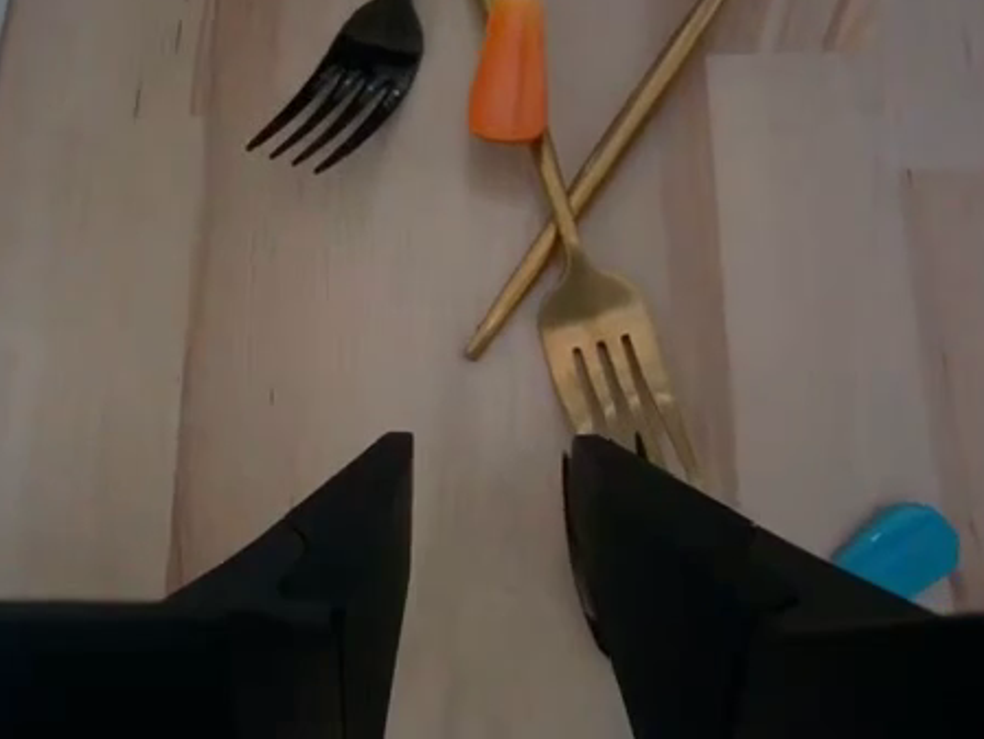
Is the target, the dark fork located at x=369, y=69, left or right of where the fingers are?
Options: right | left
left
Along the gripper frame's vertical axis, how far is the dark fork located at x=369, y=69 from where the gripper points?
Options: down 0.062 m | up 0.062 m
up 0.062 m
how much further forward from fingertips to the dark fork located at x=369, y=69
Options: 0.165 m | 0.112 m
0.112 m
